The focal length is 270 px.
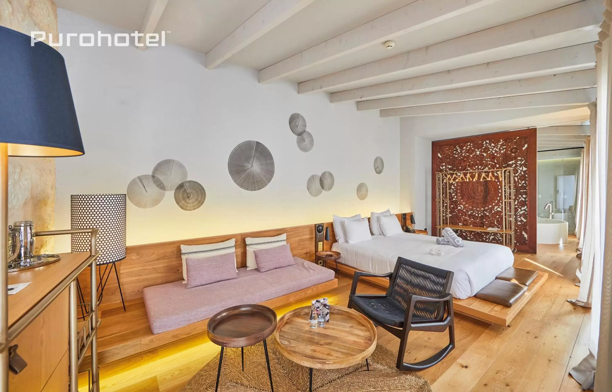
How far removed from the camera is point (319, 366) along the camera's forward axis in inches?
63.9

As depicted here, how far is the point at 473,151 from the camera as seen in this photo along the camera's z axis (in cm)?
613

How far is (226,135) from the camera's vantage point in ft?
12.0

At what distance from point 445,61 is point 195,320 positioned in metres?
3.75

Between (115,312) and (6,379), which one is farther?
(115,312)

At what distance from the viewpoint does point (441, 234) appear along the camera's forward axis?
6.64 m

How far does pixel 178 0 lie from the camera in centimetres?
241

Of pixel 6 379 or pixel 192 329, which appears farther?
pixel 192 329

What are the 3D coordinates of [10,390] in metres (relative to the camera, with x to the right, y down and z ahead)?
(-0.83, 0.54, 0.74)

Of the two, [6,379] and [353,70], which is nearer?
[6,379]

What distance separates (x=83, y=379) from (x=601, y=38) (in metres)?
4.81

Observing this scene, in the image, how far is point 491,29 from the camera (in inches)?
104

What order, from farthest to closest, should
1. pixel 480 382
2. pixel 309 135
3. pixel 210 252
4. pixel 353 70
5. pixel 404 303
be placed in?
pixel 309 135 > pixel 353 70 > pixel 210 252 > pixel 404 303 > pixel 480 382

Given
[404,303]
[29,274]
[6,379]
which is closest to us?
[6,379]

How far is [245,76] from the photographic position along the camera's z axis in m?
3.85

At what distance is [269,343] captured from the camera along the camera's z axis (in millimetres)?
2568

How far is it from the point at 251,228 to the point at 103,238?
1.89 metres

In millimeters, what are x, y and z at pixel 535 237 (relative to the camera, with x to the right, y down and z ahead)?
(4718, 851, 5465)

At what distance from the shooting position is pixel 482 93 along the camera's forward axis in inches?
157

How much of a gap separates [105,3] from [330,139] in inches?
138

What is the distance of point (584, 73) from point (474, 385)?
3897 millimetres

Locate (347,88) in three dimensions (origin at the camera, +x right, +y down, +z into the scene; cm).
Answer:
(74, -189, 469)

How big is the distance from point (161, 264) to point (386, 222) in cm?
376
